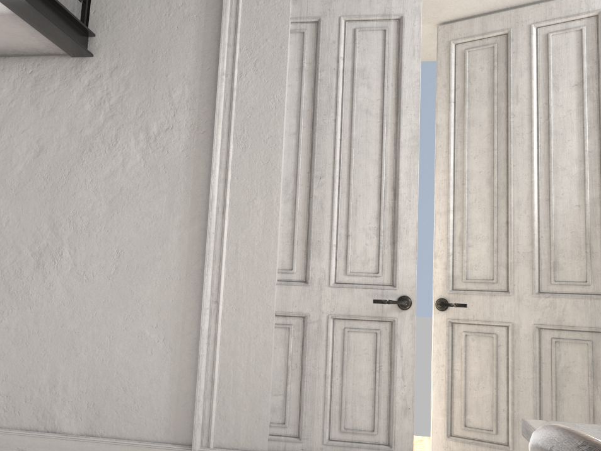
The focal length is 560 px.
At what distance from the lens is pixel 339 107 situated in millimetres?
3297

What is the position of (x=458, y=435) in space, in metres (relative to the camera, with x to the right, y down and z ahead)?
(0.92, 1.23, 3.28)

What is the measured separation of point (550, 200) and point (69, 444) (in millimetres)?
3086

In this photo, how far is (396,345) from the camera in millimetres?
3056

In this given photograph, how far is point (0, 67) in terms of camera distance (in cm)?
367

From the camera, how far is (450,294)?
3390mm

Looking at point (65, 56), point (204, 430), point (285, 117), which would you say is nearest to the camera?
point (204, 430)

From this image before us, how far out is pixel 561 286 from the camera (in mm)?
3087

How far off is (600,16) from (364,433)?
2.67m

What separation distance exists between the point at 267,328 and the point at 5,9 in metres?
2.26

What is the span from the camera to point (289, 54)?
3.41 metres

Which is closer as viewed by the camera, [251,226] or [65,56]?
[251,226]

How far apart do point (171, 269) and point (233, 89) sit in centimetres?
113

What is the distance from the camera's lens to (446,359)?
3.35m

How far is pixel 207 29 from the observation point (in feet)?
11.4

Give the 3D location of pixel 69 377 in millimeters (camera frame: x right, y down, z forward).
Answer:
(-1363, 897, 3307)

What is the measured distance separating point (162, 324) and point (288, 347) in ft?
2.47

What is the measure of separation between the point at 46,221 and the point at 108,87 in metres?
0.92

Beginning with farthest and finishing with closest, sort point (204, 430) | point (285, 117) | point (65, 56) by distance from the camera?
point (65, 56) > point (285, 117) > point (204, 430)

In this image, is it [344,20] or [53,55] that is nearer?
[344,20]

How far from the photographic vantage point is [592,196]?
307 cm

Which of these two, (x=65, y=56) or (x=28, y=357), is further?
(x=65, y=56)

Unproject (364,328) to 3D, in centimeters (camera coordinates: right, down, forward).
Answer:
(36, 58, 311)
